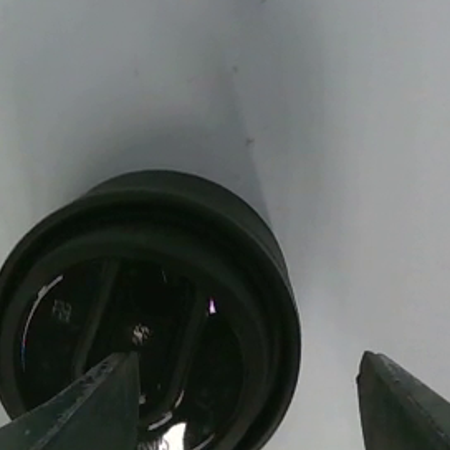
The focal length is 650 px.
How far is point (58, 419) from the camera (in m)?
0.100
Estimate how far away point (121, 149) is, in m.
0.213
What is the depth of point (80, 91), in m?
0.207
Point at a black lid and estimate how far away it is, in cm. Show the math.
Location: (162, 268)
Edge pixels: (20, 241), (287, 407)
Apparent size = √((287 - 20)² + (407 - 241)²) = 314 px
True size ≈ 8.4 cm
Depth = focal length · true size / apparent size = 650 · 8.4 / 314 = 17.4 cm
